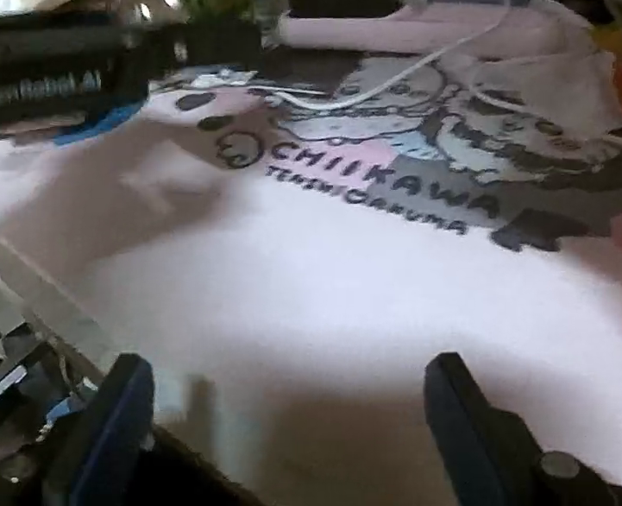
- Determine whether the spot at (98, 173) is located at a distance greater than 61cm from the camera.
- no
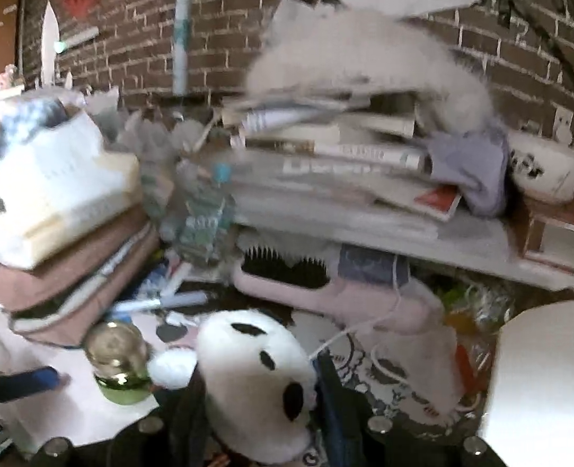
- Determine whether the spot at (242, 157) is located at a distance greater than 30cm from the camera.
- yes
